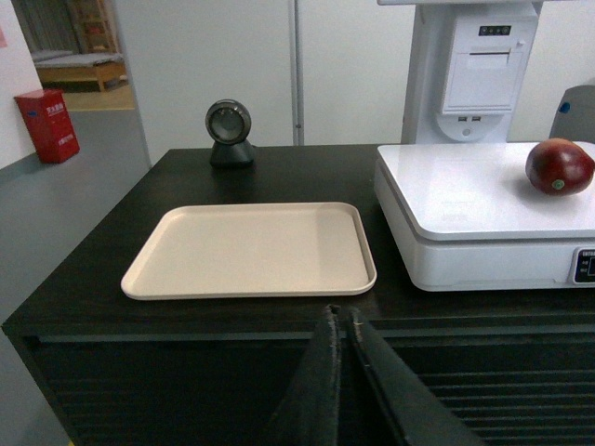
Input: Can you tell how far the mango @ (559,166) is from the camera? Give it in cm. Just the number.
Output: 41.0
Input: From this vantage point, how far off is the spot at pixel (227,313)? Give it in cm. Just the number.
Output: 41.4
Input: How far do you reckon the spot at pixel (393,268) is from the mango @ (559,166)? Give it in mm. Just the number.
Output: 215
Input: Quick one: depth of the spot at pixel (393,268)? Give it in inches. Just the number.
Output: 18.6
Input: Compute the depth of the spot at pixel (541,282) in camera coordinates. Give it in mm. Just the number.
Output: 397
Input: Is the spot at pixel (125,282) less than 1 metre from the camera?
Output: Yep.
